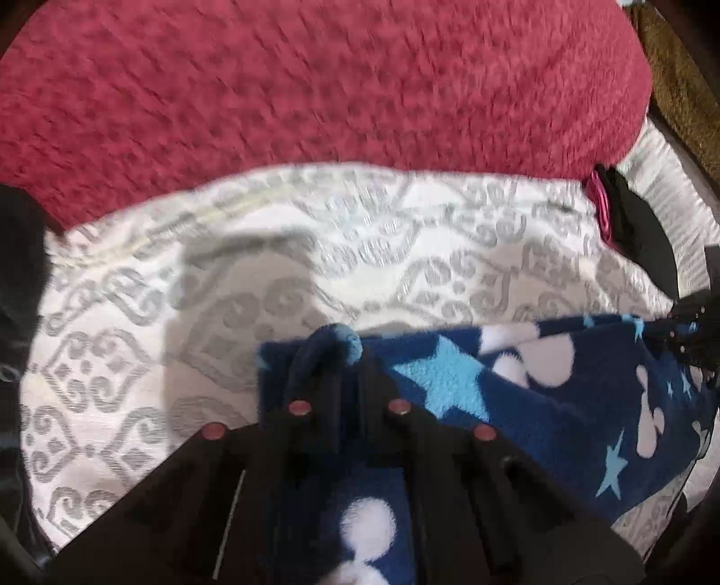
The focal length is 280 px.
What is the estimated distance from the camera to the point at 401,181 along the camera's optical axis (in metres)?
0.203

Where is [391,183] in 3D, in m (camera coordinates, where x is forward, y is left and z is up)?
(0.200, -0.032, 0.079)

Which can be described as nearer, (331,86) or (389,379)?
(389,379)

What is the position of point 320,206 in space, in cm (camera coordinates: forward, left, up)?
(17.6, 1.9, 5.3)

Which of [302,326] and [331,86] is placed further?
[331,86]

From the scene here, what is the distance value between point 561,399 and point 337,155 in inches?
9.96

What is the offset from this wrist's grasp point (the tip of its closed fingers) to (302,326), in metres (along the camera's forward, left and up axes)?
(0.009, 0.023, 0.014)

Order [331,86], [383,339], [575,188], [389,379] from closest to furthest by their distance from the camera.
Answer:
[389,379] → [383,339] → [331,86] → [575,188]

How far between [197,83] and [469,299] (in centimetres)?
24.6

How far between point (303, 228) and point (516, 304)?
0.146 m

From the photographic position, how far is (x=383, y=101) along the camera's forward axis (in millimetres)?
197

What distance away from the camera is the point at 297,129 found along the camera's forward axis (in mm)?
198

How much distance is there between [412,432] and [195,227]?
0.537 ft

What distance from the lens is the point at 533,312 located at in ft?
0.518

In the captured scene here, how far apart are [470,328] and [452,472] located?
10.4 centimetres

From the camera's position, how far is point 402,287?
0.155 m

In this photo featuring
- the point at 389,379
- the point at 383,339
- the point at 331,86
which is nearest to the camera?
the point at 389,379

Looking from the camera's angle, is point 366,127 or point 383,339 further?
point 366,127

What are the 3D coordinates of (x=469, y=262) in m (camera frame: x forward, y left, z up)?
(0.171, -0.080, 0.017)

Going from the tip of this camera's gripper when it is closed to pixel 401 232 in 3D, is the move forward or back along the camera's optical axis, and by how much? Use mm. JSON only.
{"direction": "forward", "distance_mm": 44}

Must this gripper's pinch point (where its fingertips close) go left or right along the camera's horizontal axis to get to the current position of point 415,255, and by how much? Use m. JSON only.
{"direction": "right", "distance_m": 0.041}

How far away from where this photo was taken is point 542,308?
0.527ft

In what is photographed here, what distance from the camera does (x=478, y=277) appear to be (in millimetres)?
165

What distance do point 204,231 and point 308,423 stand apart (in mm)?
134

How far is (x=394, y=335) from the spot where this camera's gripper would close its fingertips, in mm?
28

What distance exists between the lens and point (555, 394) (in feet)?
0.432

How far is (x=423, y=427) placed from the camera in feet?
0.240
